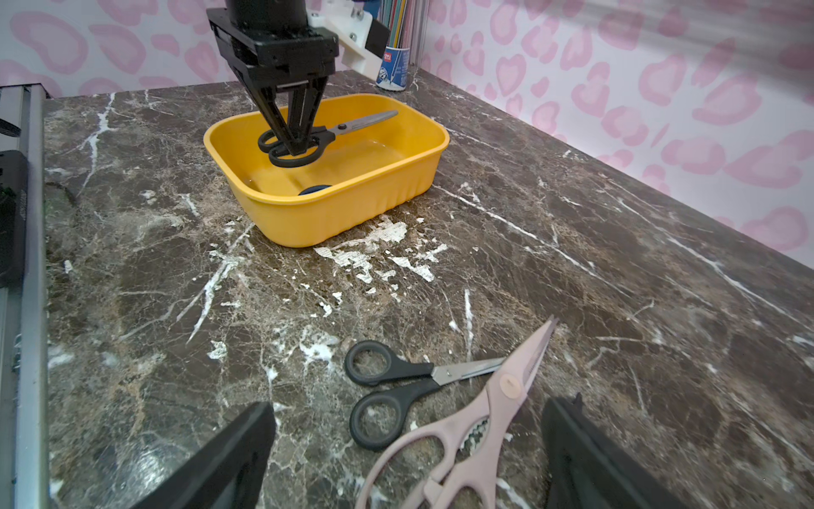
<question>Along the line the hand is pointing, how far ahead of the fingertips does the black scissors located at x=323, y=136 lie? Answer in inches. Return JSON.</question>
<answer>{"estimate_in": 10.3}</answer>
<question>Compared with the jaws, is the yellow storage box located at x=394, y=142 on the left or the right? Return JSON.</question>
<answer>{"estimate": "left"}</answer>
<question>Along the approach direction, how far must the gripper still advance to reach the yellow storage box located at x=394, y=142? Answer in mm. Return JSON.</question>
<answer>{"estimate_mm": 380}</answer>
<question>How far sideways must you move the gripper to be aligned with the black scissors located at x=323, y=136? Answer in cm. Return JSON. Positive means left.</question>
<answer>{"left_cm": 8.9}</answer>
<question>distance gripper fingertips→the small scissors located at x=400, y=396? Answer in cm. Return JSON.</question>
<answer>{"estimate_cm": 10.9}</answer>
